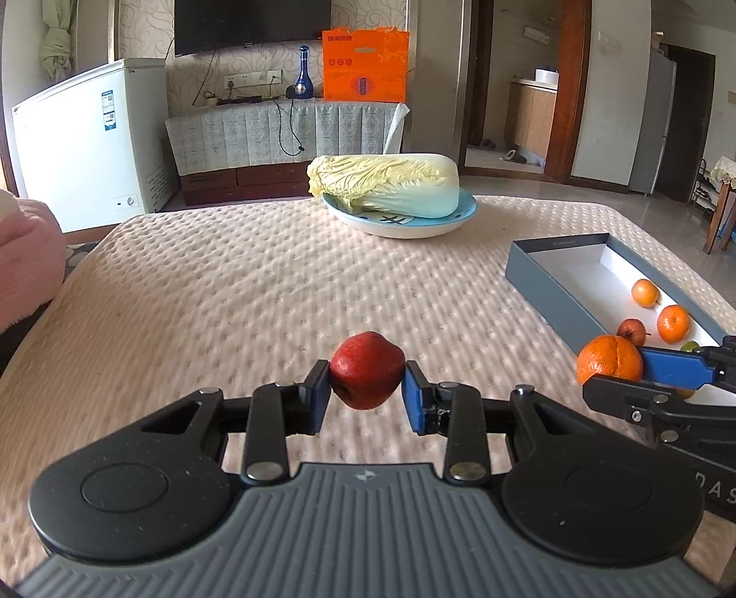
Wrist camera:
Approaching the small red fruit at x=366, y=366 to sweep it over to the round orange fruit at x=609, y=356: come at it from the right or left, in camera terms? left
If the camera wanted to lean toward the round orange fruit at x=609, y=356, which way would it lean, left or right? right
